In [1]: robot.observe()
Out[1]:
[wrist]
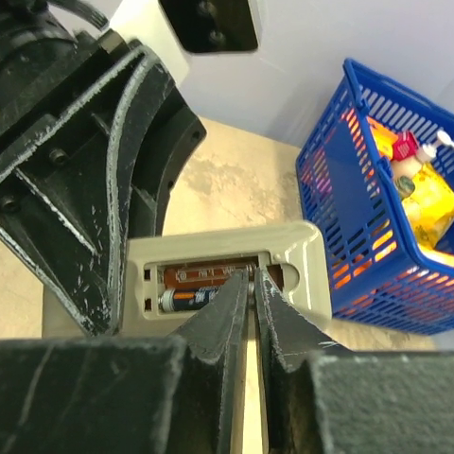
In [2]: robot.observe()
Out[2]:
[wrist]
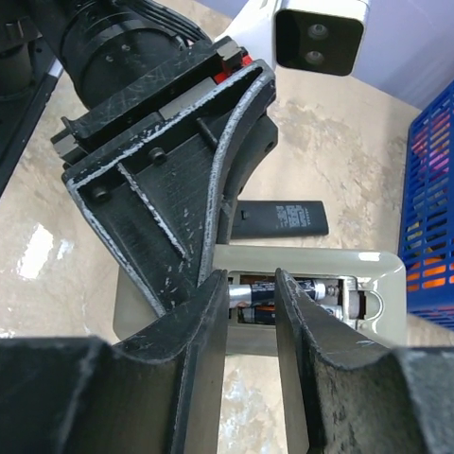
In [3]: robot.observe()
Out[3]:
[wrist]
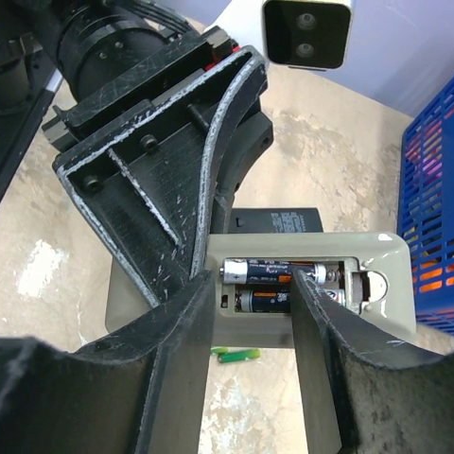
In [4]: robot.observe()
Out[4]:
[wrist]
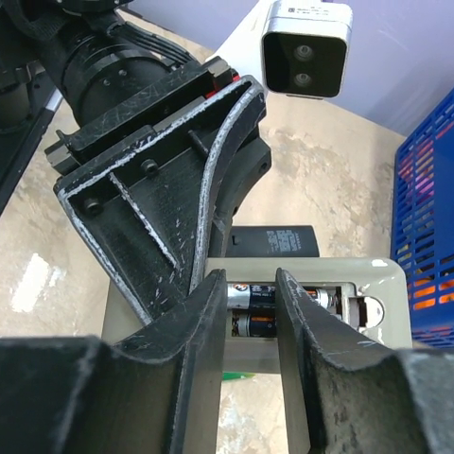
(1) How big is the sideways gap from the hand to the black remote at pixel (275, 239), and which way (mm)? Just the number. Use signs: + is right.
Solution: 27
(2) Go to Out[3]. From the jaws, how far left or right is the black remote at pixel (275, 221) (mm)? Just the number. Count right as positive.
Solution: 27
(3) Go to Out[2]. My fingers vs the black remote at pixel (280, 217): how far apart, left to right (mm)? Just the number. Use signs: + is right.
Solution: 32
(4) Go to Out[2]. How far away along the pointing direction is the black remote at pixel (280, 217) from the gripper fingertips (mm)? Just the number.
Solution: 218
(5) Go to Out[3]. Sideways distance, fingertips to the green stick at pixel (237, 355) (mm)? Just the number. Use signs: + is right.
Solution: -17
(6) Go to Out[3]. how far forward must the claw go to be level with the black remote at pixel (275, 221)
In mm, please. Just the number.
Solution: 218
